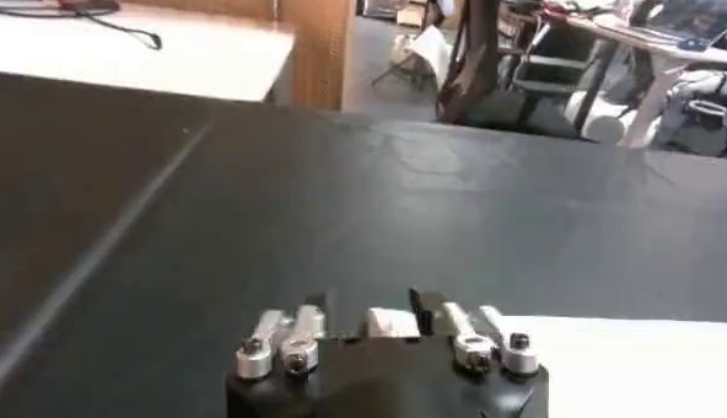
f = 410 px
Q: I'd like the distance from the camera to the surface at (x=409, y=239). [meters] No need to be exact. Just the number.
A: 0.34
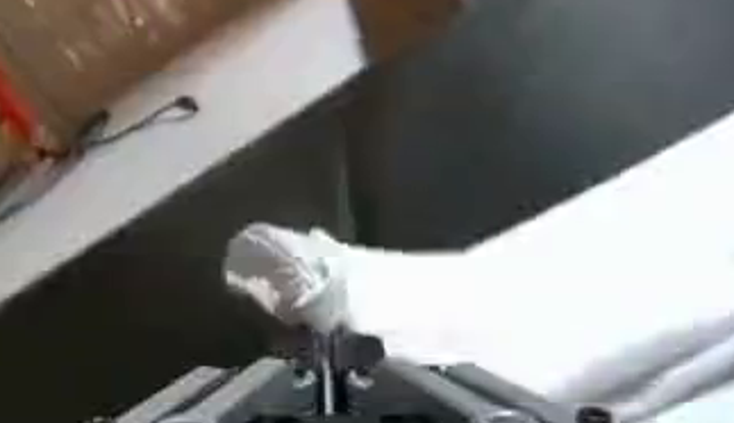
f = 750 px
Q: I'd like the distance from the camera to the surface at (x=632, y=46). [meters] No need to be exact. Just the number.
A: 0.43
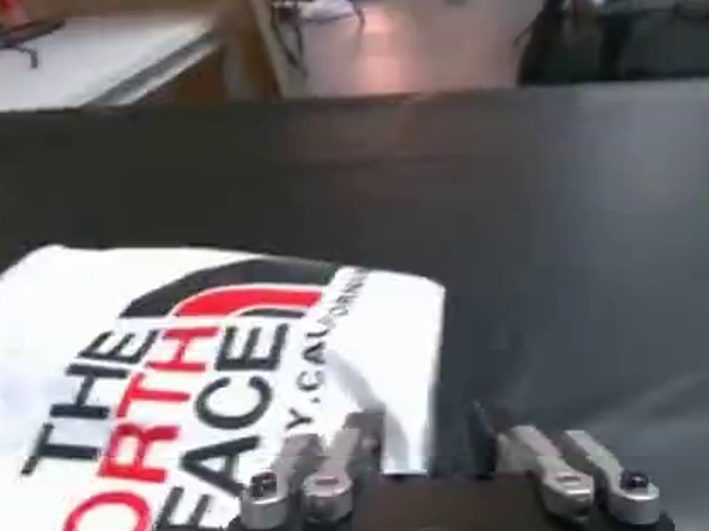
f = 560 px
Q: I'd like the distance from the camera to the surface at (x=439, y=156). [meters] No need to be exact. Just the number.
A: 0.48
